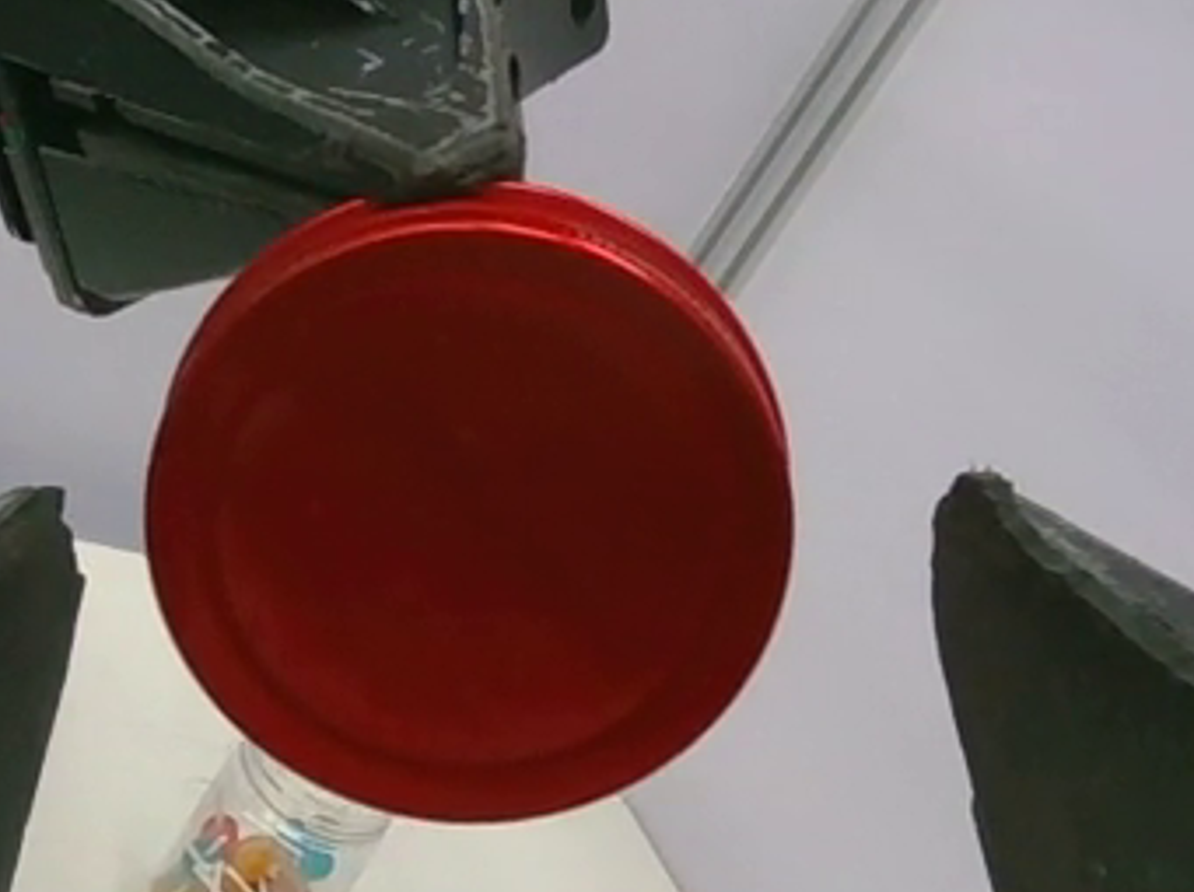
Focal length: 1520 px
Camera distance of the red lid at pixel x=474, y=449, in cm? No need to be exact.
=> 14 cm
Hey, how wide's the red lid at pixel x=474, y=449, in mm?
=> 62 mm
